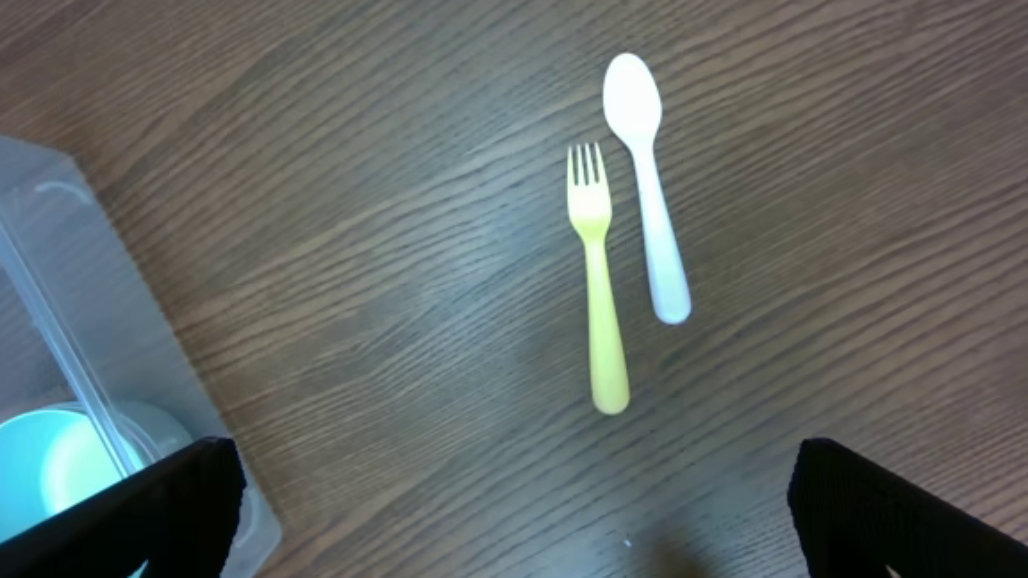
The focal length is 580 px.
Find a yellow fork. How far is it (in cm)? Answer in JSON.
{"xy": [589, 197], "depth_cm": 34.7}
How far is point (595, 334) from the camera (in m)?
0.348
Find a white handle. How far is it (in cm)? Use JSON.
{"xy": [664, 263], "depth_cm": 34.2}
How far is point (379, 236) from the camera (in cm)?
36.5
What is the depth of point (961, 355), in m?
0.334
